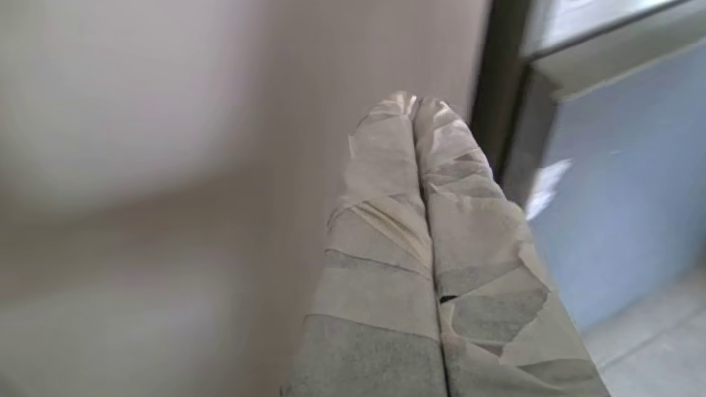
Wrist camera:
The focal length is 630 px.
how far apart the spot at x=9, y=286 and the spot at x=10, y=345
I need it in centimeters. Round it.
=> About 9 centimeters
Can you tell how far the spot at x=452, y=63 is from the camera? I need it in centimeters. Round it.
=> About 61 centimeters
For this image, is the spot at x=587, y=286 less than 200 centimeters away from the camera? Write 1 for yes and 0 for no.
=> 1
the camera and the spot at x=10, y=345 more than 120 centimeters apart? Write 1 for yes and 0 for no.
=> 0
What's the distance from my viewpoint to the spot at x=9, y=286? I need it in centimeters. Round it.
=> About 53 centimeters
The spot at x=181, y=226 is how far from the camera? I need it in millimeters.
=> About 584 millimeters
